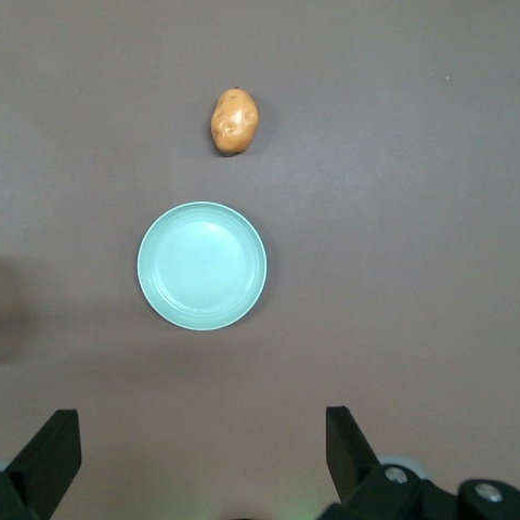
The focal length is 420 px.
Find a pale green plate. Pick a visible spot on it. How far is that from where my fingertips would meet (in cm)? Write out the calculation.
Where the fingertips would meet: pixel (207, 404), depth ≈ 15.5 cm
Pale green plate: pixel (203, 259), depth ≈ 65.7 cm
Ahead = object depth - fingertip depth = 65.7 - 15.5 = 50.2 cm
Right of the fingertips ≈ -3.8 cm
Down from the fingertips ≈ -5.5 cm
Straight-line distance = √(ahead² + right² + down²) = √(50.2² + (-3.8)² + (-5.5)²) = 50.6 cm
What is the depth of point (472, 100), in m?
0.639
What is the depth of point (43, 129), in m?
0.649
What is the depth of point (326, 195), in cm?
65.4
